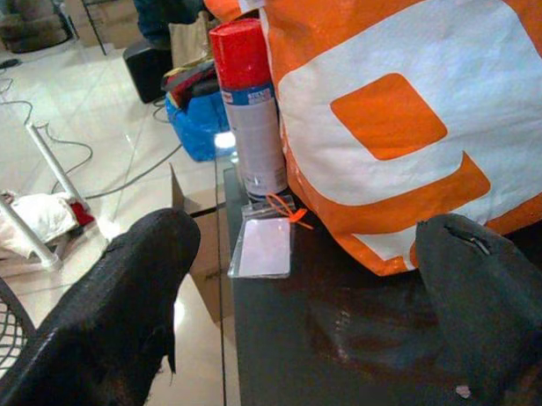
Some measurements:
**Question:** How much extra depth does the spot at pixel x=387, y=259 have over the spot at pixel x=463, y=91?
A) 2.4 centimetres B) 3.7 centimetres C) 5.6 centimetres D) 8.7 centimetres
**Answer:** D

